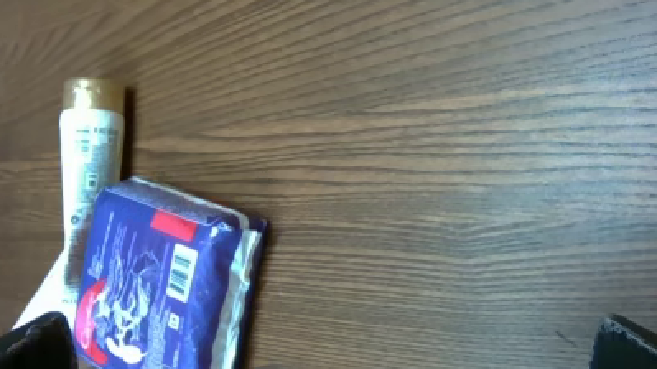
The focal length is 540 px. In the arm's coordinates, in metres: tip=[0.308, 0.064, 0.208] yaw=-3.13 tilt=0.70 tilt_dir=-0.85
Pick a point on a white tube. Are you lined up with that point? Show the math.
White tube: at (94, 98)
Going straight down, the gripper lands at: (524, 244)
Offset right in the image ≈ -0.309 m
Offset up in the image ≈ 0.098 m
Image right, in the arm's axes = (cos(yaw), sin(yaw)) = (cos(-3.13), sin(-3.13)) = (-1.000, -0.012)
Image up, in the arm's axes = (-sin(yaw), cos(yaw)) = (0.012, -1.000)
Move = offset right × image right + offset up × image up = -0.309 × (-1.000, -0.012) + 0.098 × (0.012, -1.000) = (0.310, -0.094) m
New position = tip + move = (0.308, 0.064) + (0.310, -0.094) = (0.618, -0.030) m
Distance to move = √(0.310² + (-0.094)²) = 0.324 m
Lined up (within 0.02 m)? 0.324 ≥ 0.02, so no
